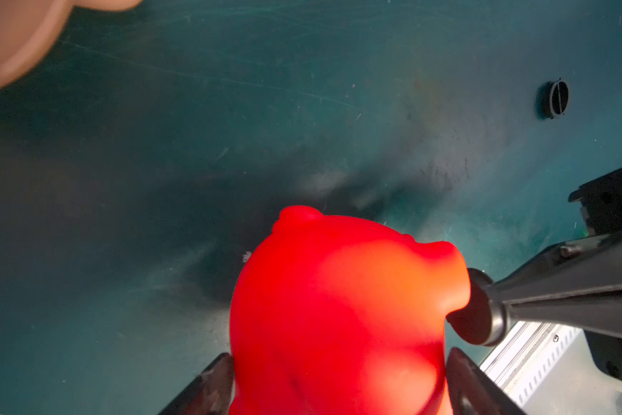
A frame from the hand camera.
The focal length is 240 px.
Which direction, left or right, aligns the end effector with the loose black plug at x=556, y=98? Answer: Right, no doubt.
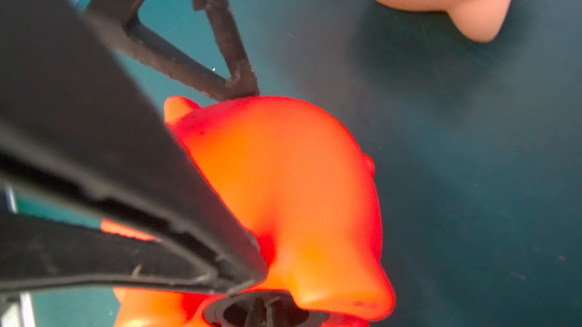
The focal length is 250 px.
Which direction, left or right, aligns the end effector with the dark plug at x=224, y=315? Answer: Left, no doubt.
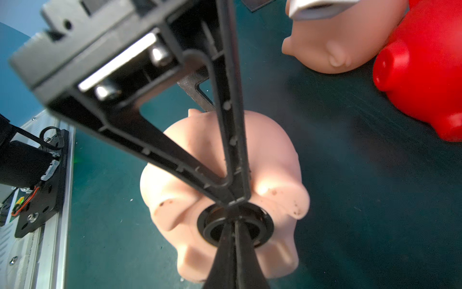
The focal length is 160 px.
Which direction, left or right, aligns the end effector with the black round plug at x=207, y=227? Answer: Left, no doubt.
